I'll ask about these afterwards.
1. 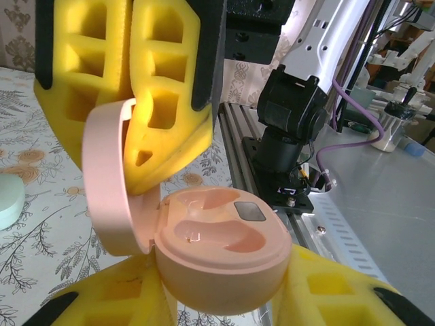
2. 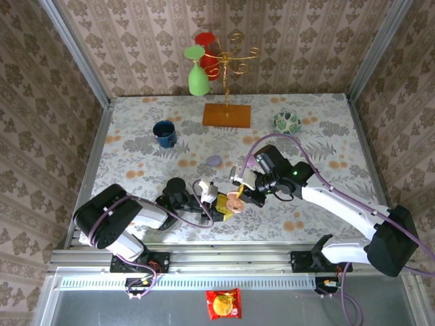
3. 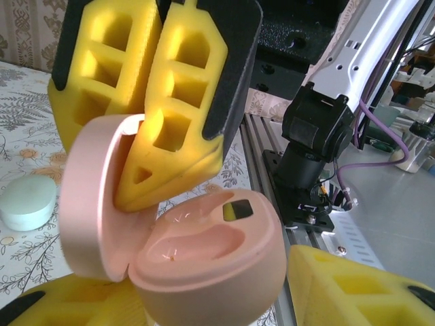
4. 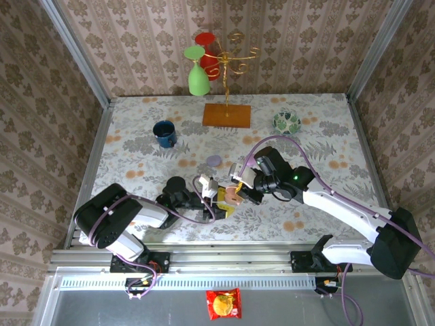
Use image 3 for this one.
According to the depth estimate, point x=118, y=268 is 67 mm from the camera.
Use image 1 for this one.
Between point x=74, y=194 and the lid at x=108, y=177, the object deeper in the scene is point x=74, y=194.
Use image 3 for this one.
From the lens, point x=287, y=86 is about 123 mm away.
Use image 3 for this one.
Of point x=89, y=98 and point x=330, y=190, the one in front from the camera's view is point x=89, y=98.
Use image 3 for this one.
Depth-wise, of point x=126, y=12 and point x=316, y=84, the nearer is point x=126, y=12.
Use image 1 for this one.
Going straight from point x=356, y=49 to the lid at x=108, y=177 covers 700 mm.
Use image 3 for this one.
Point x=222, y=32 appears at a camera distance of 72 mm.
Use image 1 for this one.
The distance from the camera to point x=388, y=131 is 611 mm.
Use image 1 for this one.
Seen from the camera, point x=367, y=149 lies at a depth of 629 mm.
